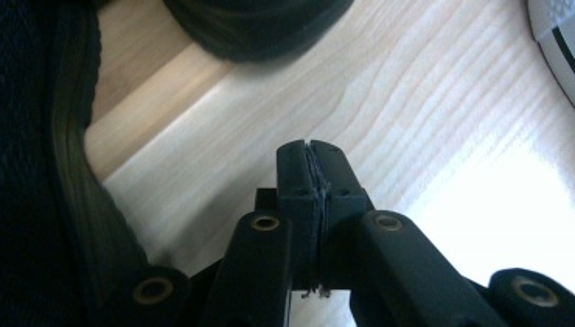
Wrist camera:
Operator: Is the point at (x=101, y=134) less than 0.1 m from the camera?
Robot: no
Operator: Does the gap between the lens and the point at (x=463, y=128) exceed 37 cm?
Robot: no
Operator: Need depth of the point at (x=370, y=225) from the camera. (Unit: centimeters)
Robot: approx. 7.4 cm
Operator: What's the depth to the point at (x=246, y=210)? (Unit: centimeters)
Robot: approx. 14.9 cm
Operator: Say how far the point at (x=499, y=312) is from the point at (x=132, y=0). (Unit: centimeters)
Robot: approx. 20.6 cm
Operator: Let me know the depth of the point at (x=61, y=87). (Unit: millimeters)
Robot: approx. 133 mm
